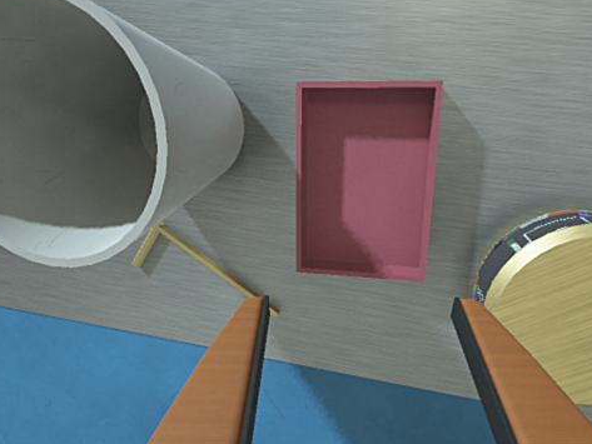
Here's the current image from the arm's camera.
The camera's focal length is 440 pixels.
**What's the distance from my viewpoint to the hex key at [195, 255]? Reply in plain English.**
Along the camera's viewing axis, the hex key at [195, 255] is 9.8in out.

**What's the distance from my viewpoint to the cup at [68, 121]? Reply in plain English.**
Along the camera's viewing axis, the cup at [68, 121] is 7.7in out.

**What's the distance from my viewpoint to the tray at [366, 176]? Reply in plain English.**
Along the camera's viewing axis, the tray at [366, 176] is 8.6in out.

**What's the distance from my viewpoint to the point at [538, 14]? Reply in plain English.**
Along the camera's viewing axis, the point at [538, 14] is 7.5in out.

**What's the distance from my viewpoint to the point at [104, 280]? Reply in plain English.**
Along the camera's viewing axis, the point at [104, 280] is 10.7in out.

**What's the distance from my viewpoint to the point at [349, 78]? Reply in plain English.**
Along the camera's viewing axis, the point at [349, 78] is 8.4in out.

